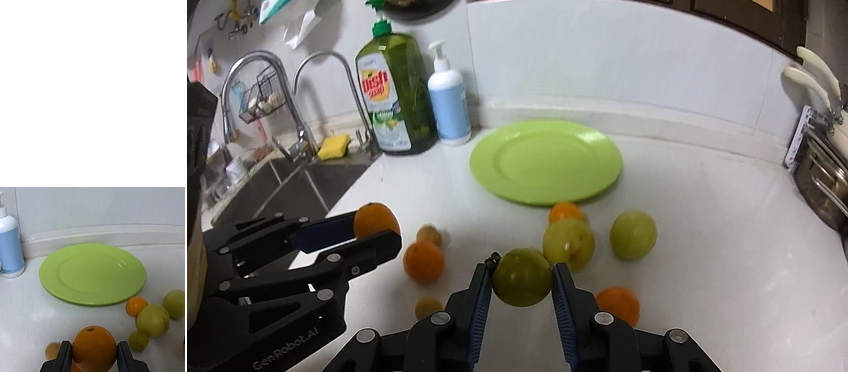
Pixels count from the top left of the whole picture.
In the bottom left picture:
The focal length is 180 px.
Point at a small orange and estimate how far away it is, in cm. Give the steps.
Pixel: (136, 306)
Edges: (127, 313), (142, 298)
Size in pixels = √((142 - 127)² + (313 - 298)²) = 21 px
Real size ≈ 3.5 cm
Depth = focal length · real size / size in pixels = 180 · 3.5 / 21 = 30.0 cm
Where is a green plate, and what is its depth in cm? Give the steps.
Pixel: (50, 277)
Edges: (39, 274), (146, 274)
Size in pixels = 146 - 39 = 107 px
Real size ≈ 21.8 cm
Depth = focal length · real size / size in pixels = 180 · 21.8 / 107 = 36.7 cm
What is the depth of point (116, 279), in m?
0.36
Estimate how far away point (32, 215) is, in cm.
37.4
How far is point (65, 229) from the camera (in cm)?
42.7
